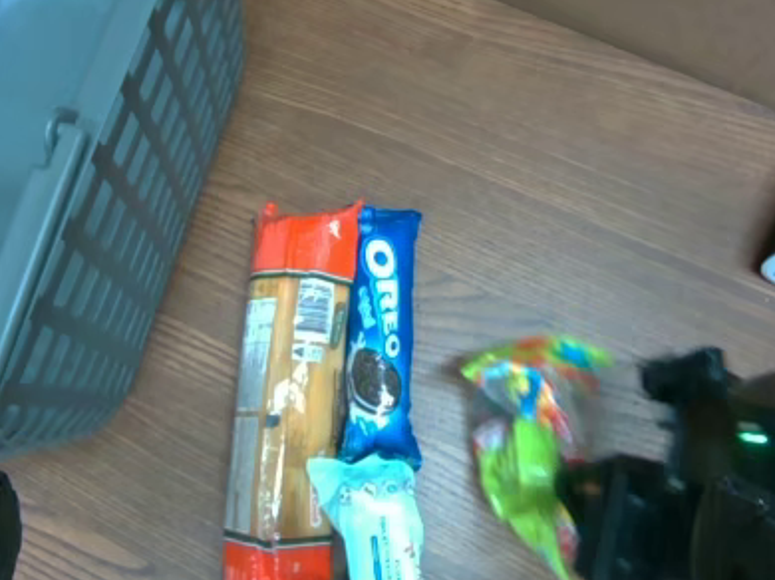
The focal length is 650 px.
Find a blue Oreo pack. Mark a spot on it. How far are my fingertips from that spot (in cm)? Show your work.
Where the fingertips would meet: pixel (341, 509), depth ~ 9.5 cm
Blue Oreo pack: pixel (378, 330), depth ~ 46.0 cm
Ahead = object depth - fingertip depth = 46.0 - 9.5 = 36.5 cm
Right of the fingertips ~ 2.3 cm
Down from the fingertips ~ 0.1 cm
Distance = sqrt(ahead**2 + right**2 + down**2) = sqrt(36.5**2 + 2.3**2 + 0.1**2) = 36.6 cm
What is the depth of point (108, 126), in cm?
27.2
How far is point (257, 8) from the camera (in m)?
0.573
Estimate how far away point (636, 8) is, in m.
0.519
